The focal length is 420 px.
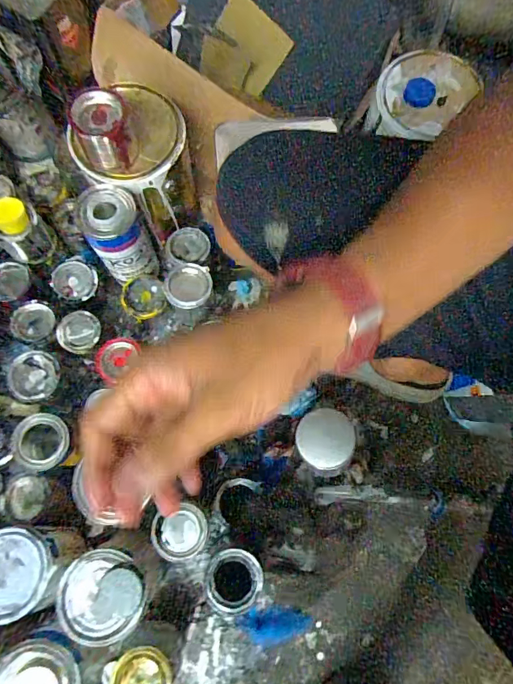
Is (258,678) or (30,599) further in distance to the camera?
(258,678)

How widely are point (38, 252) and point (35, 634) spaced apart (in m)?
0.535

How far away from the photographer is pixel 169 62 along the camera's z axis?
65.0cm

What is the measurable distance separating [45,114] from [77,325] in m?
0.371

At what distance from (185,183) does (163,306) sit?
23.7cm

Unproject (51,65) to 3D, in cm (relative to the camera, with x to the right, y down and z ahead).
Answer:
(-31.8, -42.9, 65.4)

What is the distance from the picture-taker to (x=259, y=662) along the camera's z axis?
2.054 ft

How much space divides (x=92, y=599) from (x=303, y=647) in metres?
0.326

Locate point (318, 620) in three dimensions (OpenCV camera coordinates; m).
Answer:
(0.093, 0.422, 0.644)

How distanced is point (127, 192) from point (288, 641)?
0.696 meters

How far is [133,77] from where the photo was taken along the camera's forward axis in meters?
0.670

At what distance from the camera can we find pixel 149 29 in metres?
0.795

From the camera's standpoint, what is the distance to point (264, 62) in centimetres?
79.6

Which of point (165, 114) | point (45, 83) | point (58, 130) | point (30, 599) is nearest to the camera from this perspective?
point (30, 599)

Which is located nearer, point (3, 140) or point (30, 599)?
point (30, 599)

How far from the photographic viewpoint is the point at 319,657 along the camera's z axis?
24.80 inches

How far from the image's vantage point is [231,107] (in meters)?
0.667

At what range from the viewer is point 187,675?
61.0cm

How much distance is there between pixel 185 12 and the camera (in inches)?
31.14

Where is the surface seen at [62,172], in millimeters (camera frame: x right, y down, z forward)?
(-334, -291, 725)

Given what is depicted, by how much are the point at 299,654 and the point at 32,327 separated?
641mm

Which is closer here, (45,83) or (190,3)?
(45,83)

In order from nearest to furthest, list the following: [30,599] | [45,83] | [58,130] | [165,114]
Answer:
[30,599], [165,114], [45,83], [58,130]
